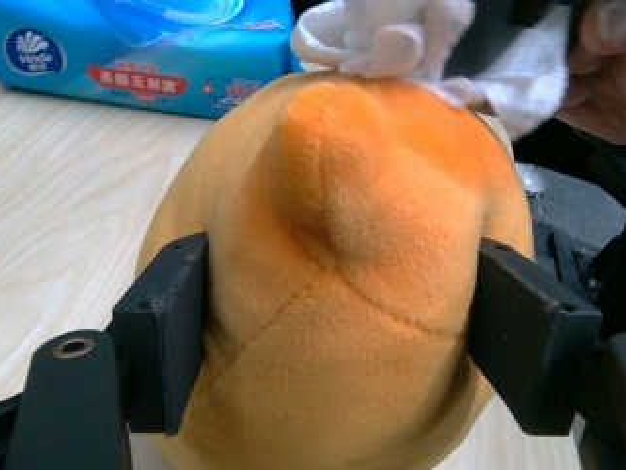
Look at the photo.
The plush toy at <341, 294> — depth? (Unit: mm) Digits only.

71

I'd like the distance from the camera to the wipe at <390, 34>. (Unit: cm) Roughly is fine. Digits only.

9

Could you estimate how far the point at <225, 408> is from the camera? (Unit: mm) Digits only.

78

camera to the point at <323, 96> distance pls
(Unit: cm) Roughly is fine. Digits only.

7

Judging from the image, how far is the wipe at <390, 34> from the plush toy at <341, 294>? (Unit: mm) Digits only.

57

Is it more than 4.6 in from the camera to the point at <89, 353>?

no

